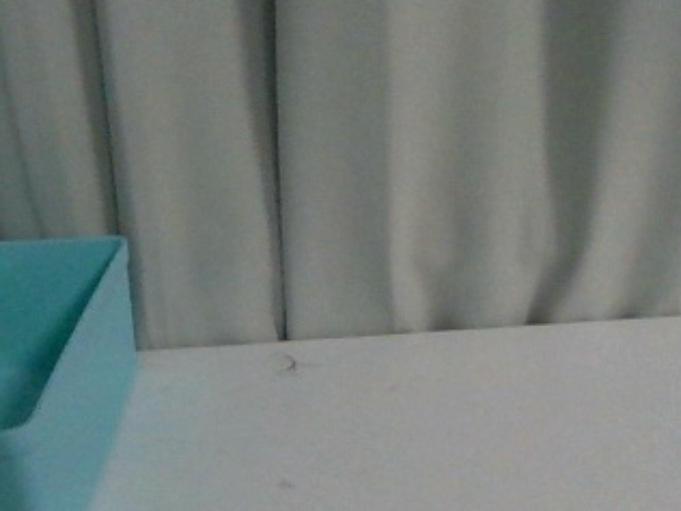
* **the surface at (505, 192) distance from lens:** 62.8 centimetres
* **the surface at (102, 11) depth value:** 55.3 centimetres
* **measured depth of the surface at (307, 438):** 55.7 centimetres
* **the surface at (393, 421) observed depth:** 57.2 centimetres
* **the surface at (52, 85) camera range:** 56.7 centimetres
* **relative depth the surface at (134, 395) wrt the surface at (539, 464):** 8.8 centimetres
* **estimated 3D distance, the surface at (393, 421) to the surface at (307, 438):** 6.0 centimetres
